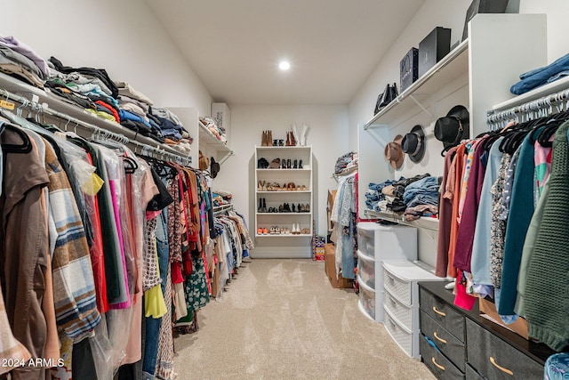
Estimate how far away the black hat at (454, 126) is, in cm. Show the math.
Edges: (463, 105), (441, 153)
Physical size ≈ 35.5 cm
Size in the image = √((463 − 441)² + (153 − 105)²) = 53 px
Focal length ≈ 270 px
Depth = focal length × physical size ÷ size in the image = 270 × 35.5 ÷ 53 = 180.8 cm
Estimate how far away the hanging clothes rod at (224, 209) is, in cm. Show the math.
Edges: (213, 211), (233, 208)
Physical size ≈ 28.5 cm
Size in the image = √((233 − 213)² + (211 − 208)²) = 20 px
Depth = focal length × physical size ÷ size in the image = 270 × 28.5 ÷ 20 = 384.8 cm
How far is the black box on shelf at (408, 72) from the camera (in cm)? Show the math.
Edges: (414, 47), (400, 92)
Physical size ≈ 37.4 cm
Size in the image = √((414 − 400)² + (92 − 47)²) = 47 px
Depth = focal length × physical size ÷ size in the image = 270 × 37.4 ÷ 47 = 214.9 cm
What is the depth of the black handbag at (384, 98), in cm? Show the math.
Edges: (397, 87), (374, 110)
Physical size ≈ 33.2 cm
Size in the image = √((397 − 374)² + (110 − 87)²) = 33 px
Depth = focal length × physical size ÷ size in the image = 270 × 33.2 ÷ 33 = 271.6 cm
